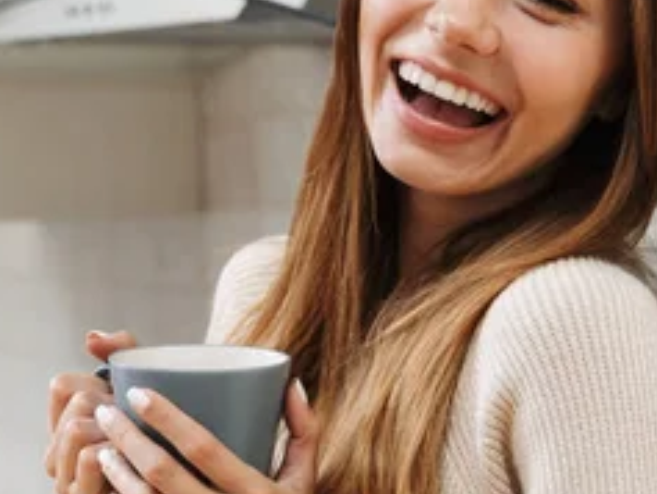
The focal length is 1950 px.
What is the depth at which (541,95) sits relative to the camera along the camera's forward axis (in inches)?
44.7

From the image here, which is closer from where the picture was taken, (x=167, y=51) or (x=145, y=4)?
(x=145, y=4)

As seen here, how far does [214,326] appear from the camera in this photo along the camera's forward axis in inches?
55.6

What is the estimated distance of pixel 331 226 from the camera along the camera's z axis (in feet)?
4.27

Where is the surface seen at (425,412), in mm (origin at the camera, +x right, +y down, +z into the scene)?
(55, 94, 1110)

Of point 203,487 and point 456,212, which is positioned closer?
point 203,487

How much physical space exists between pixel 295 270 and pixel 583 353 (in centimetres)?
32

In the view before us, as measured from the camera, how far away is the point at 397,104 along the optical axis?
1.18 m

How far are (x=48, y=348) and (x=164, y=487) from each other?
1.62m

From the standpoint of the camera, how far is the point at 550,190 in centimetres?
123

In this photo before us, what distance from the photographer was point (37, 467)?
2613 millimetres

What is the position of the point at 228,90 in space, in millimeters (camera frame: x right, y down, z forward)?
(-117, -185, 2319)

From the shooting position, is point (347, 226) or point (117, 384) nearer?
point (117, 384)

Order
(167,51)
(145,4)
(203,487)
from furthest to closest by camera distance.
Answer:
(167,51), (145,4), (203,487)

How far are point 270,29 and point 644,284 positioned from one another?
2.69 feet

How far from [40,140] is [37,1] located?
0.49 meters

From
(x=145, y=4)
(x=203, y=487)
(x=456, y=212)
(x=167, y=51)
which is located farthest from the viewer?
(x=167, y=51)

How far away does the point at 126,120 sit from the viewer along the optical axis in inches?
92.5

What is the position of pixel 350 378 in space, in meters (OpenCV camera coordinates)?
(0.01, 0.08, 1.23)

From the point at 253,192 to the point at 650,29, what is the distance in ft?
4.10

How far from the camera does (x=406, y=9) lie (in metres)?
1.18

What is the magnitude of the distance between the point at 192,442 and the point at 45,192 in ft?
4.36

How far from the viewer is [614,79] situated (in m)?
1.15
